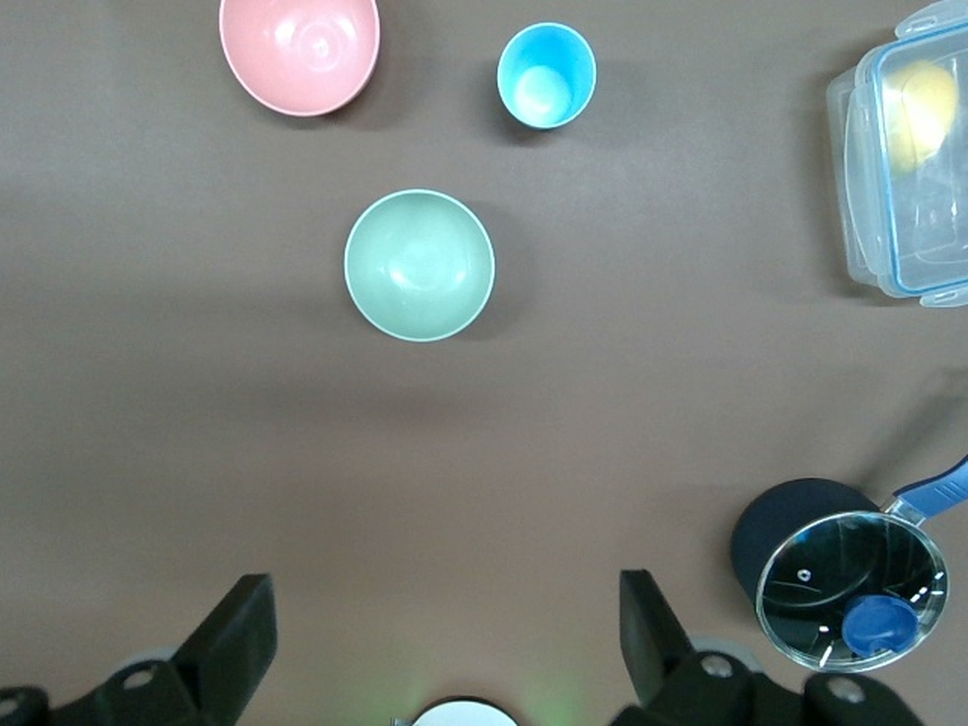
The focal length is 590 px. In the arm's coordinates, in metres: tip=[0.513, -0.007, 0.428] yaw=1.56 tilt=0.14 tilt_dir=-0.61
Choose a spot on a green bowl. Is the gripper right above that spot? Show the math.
Green bowl: pixel (418, 263)
Spot straight below the gripper: (505, 325)
Gap right in the image ≈ -0.084 m
Gap up in the image ≈ 0.063 m
Image right, in the arm's axes = (cos(yaw), sin(yaw)) = (cos(1.56), sin(1.56)) = (0.011, 1.000)
Image up, in the arm's axes = (-sin(yaw), cos(yaw)) = (-1.000, 0.011)
Move = gap right × image right + gap up × image up = -0.084 × (0.011, 1.000) + 0.063 × (-1.000, 0.011) = (-0.064, -0.083) m
New position = tip + move = (0.513, -0.007) + (-0.064, -0.083) = (0.449, -0.090) m
Distance to move = √((-0.064)² + (-0.083)²) = 0.105 m
Lined up (within 0.02 m)? 0.105 ≥ 0.02, so no
